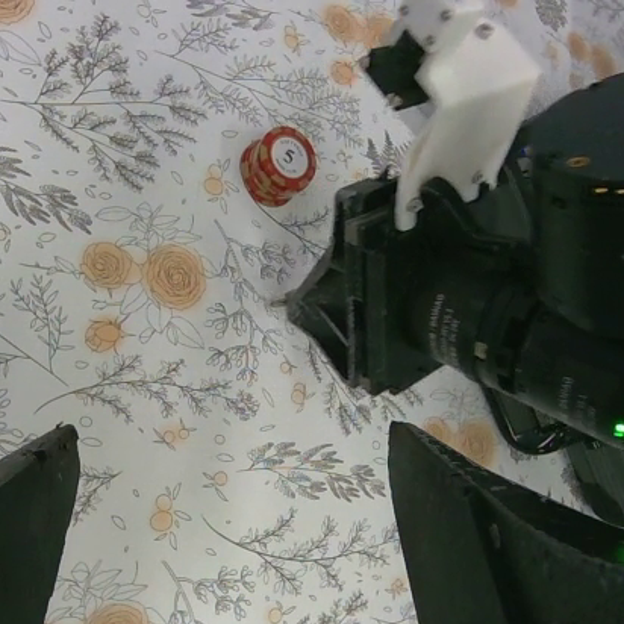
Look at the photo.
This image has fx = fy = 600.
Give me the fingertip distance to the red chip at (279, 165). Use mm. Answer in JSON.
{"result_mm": 258}

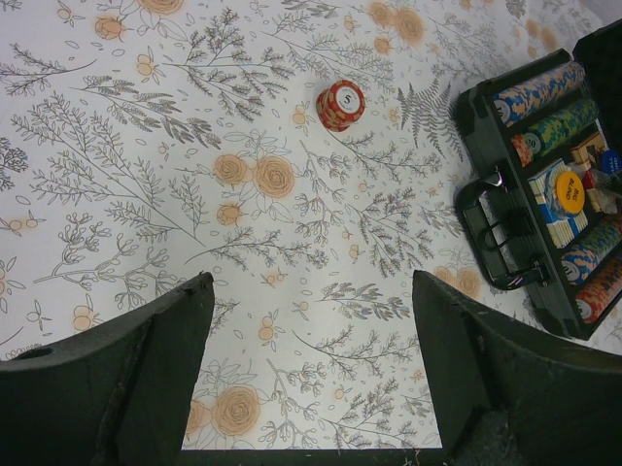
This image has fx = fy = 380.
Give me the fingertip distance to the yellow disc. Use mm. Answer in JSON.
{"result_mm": 411}

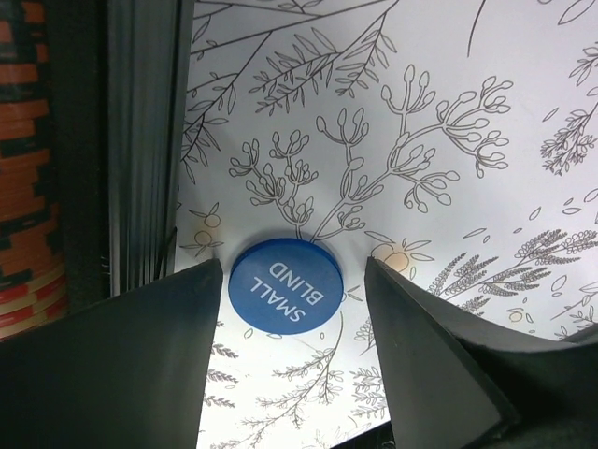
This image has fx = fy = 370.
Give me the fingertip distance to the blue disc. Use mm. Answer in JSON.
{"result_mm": 7}

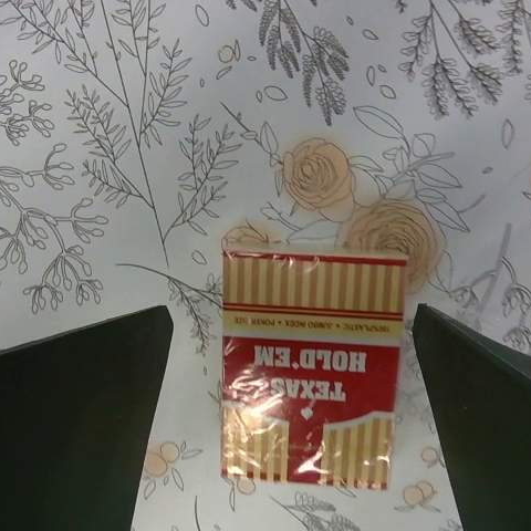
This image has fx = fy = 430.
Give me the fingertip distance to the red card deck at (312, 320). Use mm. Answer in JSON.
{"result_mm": 10}

